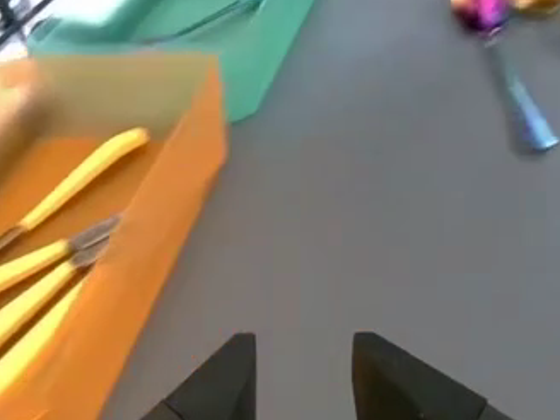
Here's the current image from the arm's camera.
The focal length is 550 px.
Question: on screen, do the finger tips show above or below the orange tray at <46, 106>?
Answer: below

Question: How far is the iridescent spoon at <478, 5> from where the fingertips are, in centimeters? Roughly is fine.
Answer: 41 centimeters

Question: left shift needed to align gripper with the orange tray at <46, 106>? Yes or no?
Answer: yes

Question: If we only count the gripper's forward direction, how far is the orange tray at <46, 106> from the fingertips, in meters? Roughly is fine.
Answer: 0.35 meters

